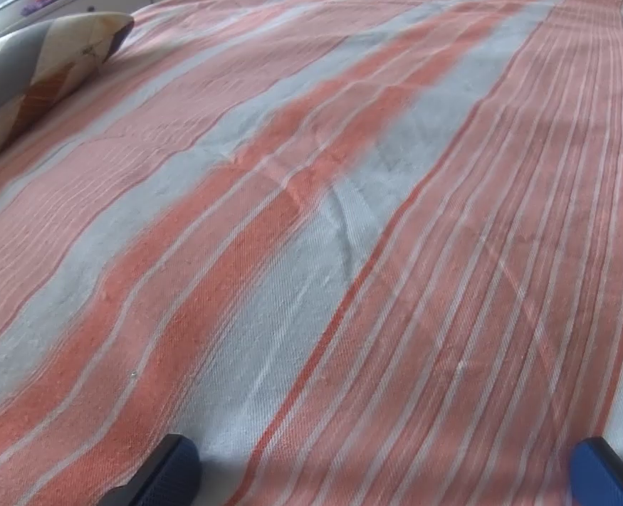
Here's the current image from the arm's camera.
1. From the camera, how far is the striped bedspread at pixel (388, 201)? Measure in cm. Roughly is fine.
13 cm
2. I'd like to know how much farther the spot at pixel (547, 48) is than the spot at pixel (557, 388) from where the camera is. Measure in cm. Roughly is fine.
15 cm
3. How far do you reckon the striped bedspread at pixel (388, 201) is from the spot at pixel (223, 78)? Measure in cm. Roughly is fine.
15 cm
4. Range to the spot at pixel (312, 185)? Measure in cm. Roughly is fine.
14 cm
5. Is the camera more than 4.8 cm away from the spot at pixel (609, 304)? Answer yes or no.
Yes
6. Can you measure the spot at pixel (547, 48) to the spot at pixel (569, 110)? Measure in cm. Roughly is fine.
10 cm
